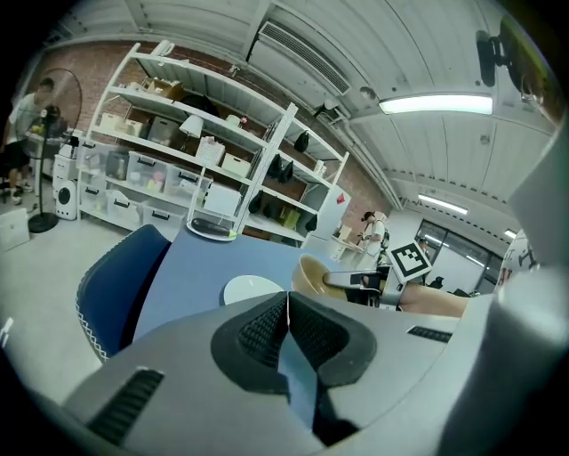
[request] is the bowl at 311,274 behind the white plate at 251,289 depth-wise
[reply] no
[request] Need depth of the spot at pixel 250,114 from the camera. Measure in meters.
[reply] 1.425 m
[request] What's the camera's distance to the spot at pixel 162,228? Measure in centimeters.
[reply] 102.9 cm
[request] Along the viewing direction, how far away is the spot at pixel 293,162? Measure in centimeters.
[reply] 140.7 cm
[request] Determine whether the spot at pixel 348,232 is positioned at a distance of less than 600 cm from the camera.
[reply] yes
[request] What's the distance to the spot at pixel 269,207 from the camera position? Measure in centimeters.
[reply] 143.0 cm
